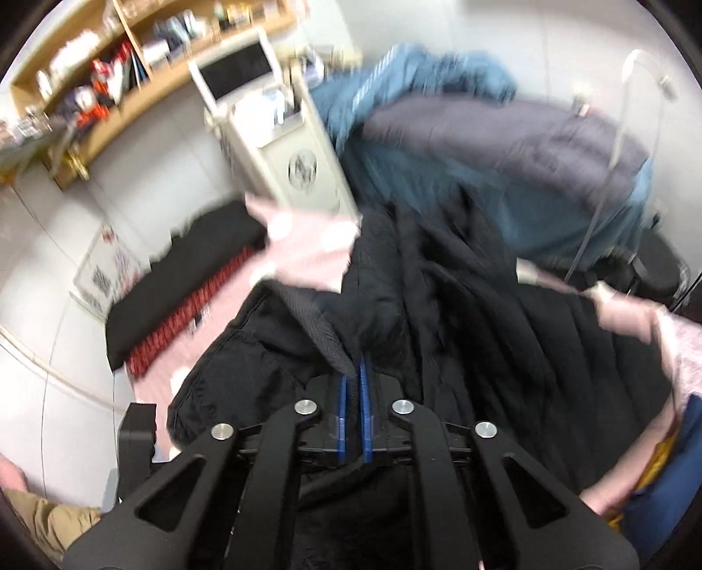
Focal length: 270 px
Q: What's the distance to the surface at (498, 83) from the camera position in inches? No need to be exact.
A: About 32 inches.
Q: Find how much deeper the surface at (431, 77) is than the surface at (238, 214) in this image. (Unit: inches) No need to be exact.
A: About 12 inches.
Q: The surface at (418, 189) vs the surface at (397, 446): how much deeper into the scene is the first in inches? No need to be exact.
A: About 38 inches.
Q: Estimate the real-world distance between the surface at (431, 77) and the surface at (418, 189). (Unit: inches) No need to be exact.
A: About 28 inches.
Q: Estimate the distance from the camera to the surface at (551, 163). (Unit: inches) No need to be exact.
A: About 20 inches.
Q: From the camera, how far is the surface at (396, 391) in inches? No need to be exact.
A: About 3 inches.
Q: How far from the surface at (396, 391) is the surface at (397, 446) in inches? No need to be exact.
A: About 1 inch.
